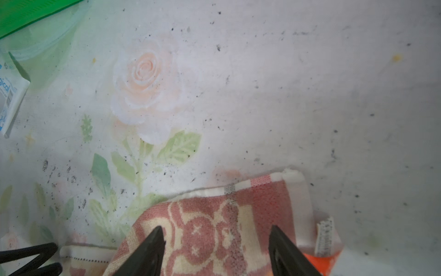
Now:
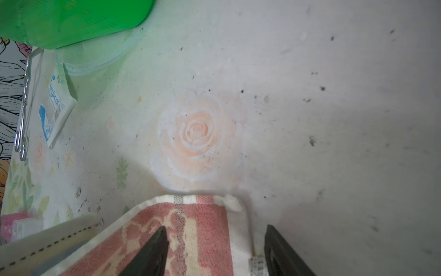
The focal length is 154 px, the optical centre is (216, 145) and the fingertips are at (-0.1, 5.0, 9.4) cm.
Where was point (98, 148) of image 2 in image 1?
[60, 116]
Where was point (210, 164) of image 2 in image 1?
[158, 89]
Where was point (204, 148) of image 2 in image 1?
[151, 79]
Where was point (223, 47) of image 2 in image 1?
[155, 1]
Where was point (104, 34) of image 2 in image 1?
[49, 12]
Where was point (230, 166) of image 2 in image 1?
[171, 84]
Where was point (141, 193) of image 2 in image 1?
[106, 136]
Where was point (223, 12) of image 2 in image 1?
out of view
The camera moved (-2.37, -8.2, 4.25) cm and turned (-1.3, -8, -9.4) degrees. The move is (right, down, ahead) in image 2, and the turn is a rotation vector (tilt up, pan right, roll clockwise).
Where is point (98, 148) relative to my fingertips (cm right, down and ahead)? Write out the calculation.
In image 1: (60, 116)
Lens distortion: small
Corrected for the turn = (60, 116) rotated by (1.3, 8, 9.4) degrees = (104, 95)
Shift in y = 95 − 148 = -53 px
Pixels from centre = 95 − 145 = -50 px
Depth = (focal length × move down − pixels from centre × move ahead) ÷ shift = (154 × (-8.2) − (-50) × 4.25) ÷ (-53) = (-1262.8 − (-212.5)) ÷ (-53) = -1050.3 ÷ (-53) = 19.8 cm
Right of the camera = (x − centre x) × depth ÷ focal length = (98 − 216) × 19.8 ÷ 154 = -15.2 cm
Down from the camera = (y − centre y) × depth ÷ focal length = (148 − 145) × 19.8 ÷ 154 = 0.4 cm
Offset = (right, down, depth) − fingertips = (-15.2, 0.4, 19.8) − (-0.1, 5.0, 9.4) = (-15.1, -4.6, 10.4) cm
Would the fingertips close on that exact spot? no
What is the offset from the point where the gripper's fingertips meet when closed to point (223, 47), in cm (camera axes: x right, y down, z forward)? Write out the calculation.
In image 1: (155, 1)
Lens distortion: small, but non-square pixels can throw off triangulation
Estimated depth ≈ 12.8 cm
Right of the camera ≈ 0.6 cm
Down from the camera ≈ -7.6 cm
Offset = (right, down, depth) − fingertips = (0.6, -7.6, 12.8) − (-0.1, 5.0, 9.4) = (0.7, -12.6, 3.4) cm
Would the fingertips close on that exact spot? no
